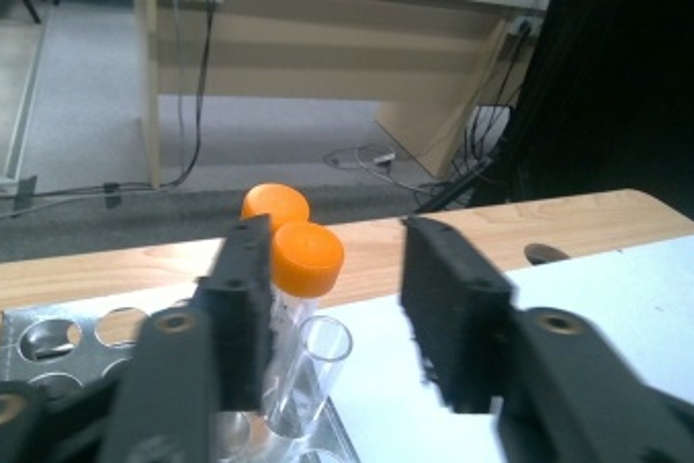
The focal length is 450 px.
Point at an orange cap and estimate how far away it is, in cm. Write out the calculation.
Location: (306, 244)
Edge pixels: (308, 224), (308, 296)
Apparent size = 296 - 224 = 72 px
Real size: about 2.1 cm
Depth = focal length * real size / apparent size = 450 * 2.1 / 72 = 13.1 cm
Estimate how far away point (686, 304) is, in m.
0.35
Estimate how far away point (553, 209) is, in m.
0.47
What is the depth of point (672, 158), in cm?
106.8
